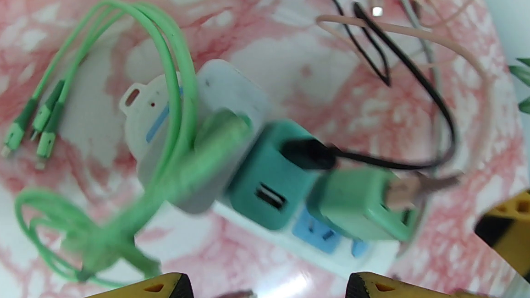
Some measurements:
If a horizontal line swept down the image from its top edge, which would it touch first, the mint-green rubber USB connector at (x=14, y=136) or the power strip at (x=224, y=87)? the power strip
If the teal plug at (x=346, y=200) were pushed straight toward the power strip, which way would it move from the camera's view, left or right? left
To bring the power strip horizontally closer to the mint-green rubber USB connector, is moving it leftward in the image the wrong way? no
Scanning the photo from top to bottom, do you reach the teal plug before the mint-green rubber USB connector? no
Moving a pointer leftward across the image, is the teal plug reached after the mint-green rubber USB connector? no
